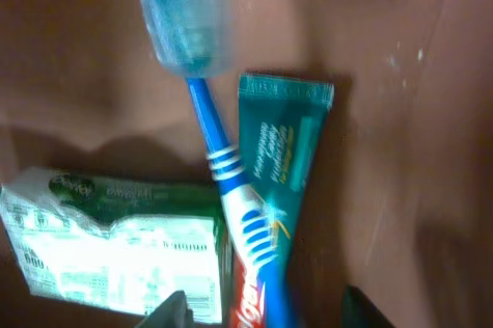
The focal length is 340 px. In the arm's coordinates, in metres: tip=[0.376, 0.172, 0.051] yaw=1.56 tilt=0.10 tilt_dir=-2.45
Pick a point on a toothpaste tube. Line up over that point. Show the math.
Toothpaste tube: pixel (285, 104)
Spot straight below the gripper: (257, 249)
Error right in the image ~ 0.009 m
Error up in the image ~ 0.051 m
Image right, in the arm's axes = (cos(yaw), sin(yaw)) = (cos(1.56), sin(1.56)) = (0.011, 1.000)
Image up, in the arm's axes = (-sin(yaw), cos(yaw)) = (-1.000, 0.011)
Move = error right * image right + error up * image up = 0.009 * (0.011, 1.000) + 0.051 * (-1.000, 0.011) = (-0.051, 0.010) m
Goal = tip + move = (0.376, 0.172) + (-0.051, 0.010) = (0.325, 0.182) m
Distance to move = sqrt((-0.051)**2 + 0.010**2) = 0.052 m
Lined up to begin with (within 0.02 m)? 0.052 >= 0.02, so no
